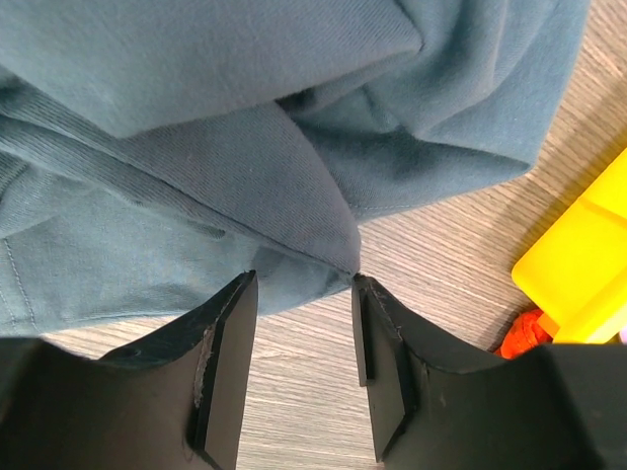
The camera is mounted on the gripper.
What is the direct line distance between the spot at [564, 109] and the spot at [202, 36]?
A) 0.08 meters
B) 0.02 meters
C) 0.17 meters
D) 0.04 meters
C
What is the direct line distance between the spot at [479, 223] and the spot at [211, 306]?
A) 0.14 meters
B) 0.03 meters
C) 0.01 meters
D) 0.06 meters
A
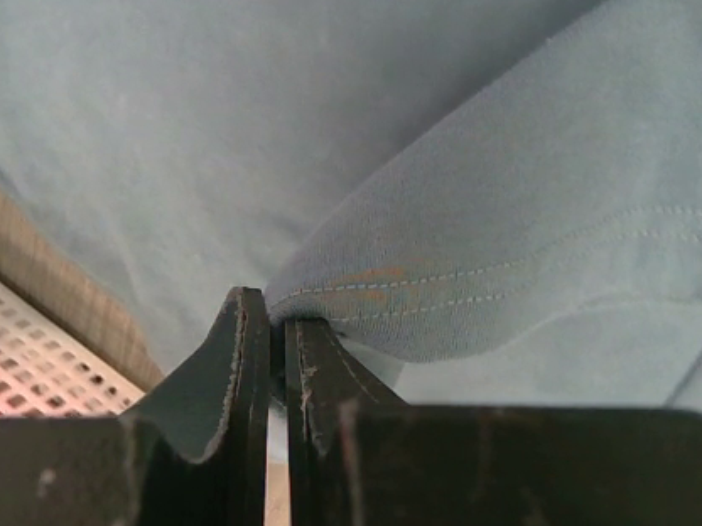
What is the direct line distance between the spot at [144, 290] and the spot at [334, 312]?
A) 0.09 meters
B) 0.18 meters
B
What is the direct line distance between the spot at [323, 100] and the spot at [91, 309]?
A) 0.19 meters
B) 0.09 meters
A
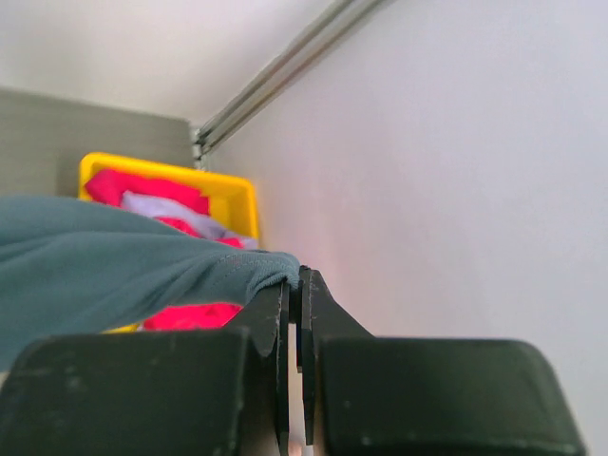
What is the direct line distance between the spot at [450, 181] and the spot at [508, 267]?
A) 0.10 meters
B) 0.06 meters
A
What is the direct line distance between the spot at [238, 84] and the spot at [118, 161]?
A) 0.21 meters
B) 0.10 meters
A
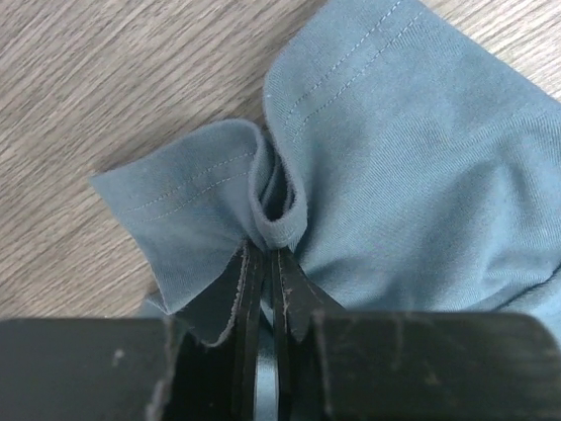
What is the direct line distance between the spot at [149, 140] and the spot at [368, 359]?
A) 0.75 meters
B) 0.13 meters
C) 0.23 meters
D) 0.41 meters
B
What is the direct line distance between the spot at [466, 221] and the spot at [341, 247]?
A) 0.05 meters
B) 0.03 meters
A
